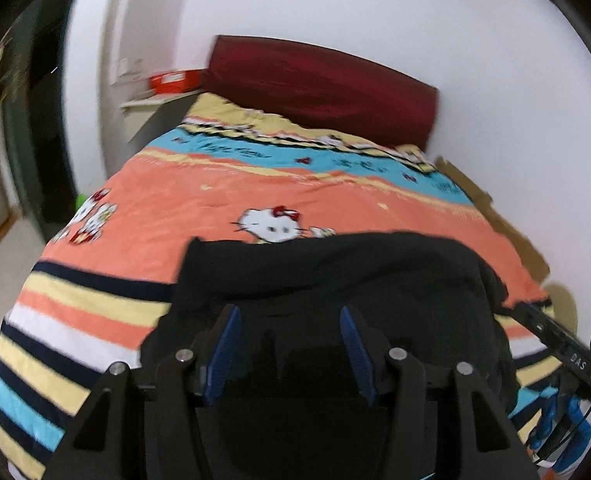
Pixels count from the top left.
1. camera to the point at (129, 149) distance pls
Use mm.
968 mm
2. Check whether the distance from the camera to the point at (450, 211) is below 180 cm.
Yes
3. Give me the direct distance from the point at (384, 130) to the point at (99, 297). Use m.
1.52 m
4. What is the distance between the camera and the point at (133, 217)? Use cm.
43 cm
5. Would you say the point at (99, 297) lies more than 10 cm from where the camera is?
Yes
